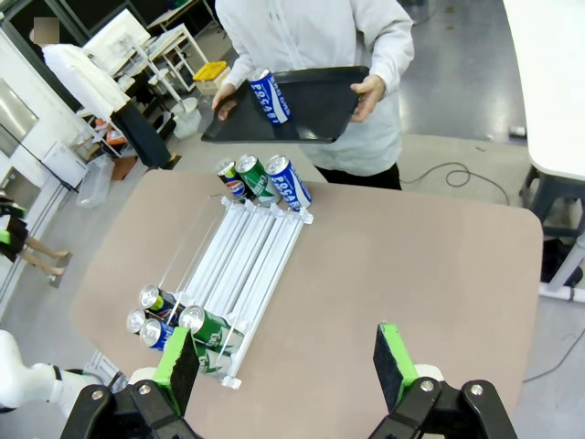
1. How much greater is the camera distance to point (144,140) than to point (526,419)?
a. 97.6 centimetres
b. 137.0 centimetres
b. 137.0 centimetres
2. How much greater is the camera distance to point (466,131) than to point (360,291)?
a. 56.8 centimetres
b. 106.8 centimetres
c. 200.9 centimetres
b. 106.8 centimetres
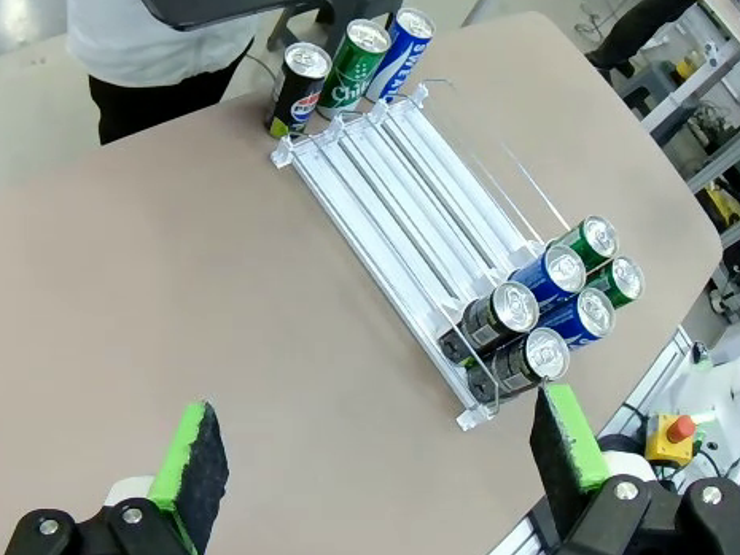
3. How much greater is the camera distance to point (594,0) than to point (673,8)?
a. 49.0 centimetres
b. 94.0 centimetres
b. 94.0 centimetres
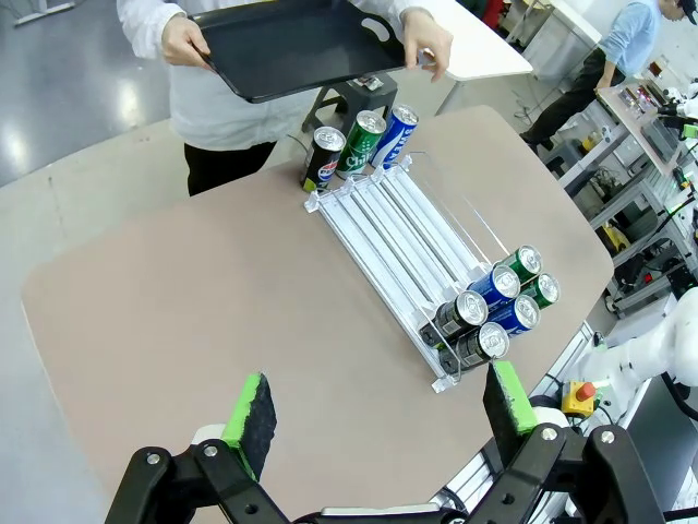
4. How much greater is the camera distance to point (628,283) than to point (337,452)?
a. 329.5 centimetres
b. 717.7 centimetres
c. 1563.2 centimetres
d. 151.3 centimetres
d. 151.3 centimetres
